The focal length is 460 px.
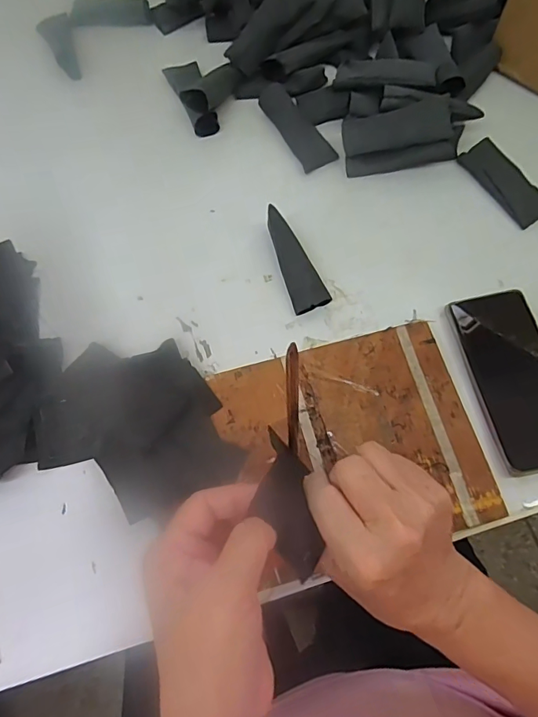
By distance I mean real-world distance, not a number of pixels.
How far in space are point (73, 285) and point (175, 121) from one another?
22.8 cm

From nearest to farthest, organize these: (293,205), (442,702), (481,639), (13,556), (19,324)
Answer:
1. (481,639)
2. (442,702)
3. (13,556)
4. (19,324)
5. (293,205)

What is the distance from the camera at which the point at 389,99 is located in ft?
1.565

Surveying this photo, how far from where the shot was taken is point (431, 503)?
0.787 feet

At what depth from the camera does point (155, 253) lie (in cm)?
47.4

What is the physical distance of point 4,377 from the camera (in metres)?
0.398

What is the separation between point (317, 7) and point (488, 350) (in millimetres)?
416

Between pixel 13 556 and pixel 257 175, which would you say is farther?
pixel 257 175

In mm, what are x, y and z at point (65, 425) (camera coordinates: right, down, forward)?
(-178, 59, 402)

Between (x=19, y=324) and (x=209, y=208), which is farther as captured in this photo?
(x=209, y=208)

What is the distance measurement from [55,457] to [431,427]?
0.324 m

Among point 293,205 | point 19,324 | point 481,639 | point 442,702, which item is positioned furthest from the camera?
point 293,205

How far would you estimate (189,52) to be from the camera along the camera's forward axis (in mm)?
561

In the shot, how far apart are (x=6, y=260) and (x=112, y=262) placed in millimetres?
102

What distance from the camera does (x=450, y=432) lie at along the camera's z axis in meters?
0.389

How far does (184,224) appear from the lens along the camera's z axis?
19.11 inches

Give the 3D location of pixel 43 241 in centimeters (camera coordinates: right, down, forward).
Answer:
(-23.8, -12.3, 48.5)

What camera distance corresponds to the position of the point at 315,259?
46.3 cm

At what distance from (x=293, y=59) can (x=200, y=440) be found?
17.04 inches

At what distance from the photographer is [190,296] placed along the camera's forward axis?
0.454m

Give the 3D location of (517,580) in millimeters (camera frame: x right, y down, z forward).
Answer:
(566, 504, 1044)

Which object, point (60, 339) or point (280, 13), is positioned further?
point (280, 13)

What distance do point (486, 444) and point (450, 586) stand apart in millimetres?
175
